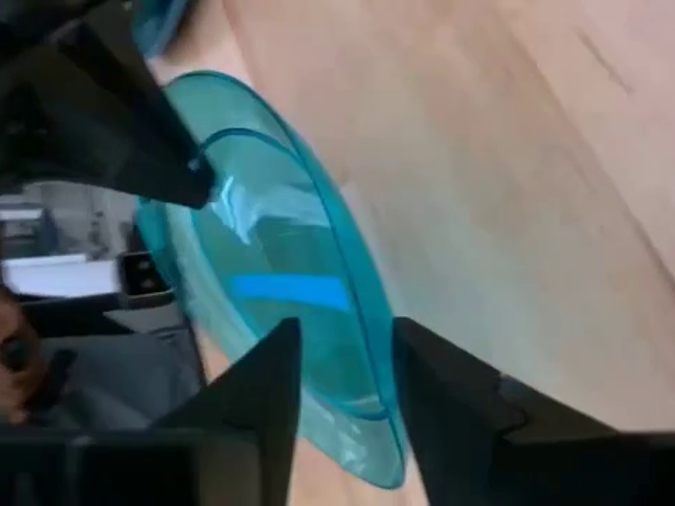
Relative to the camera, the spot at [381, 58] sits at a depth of 20 cm.
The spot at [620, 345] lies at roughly 13 cm from the camera.
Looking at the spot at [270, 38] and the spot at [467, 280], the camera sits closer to the spot at [467, 280].
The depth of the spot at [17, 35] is 14 cm.
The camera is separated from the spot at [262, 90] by 29 cm.
